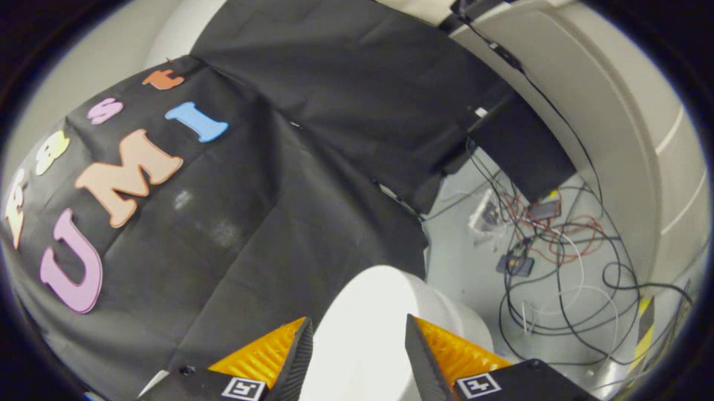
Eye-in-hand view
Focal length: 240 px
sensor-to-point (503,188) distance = 0.749 m
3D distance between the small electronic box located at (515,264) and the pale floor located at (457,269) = 0.239 m
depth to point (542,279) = 0.397 m
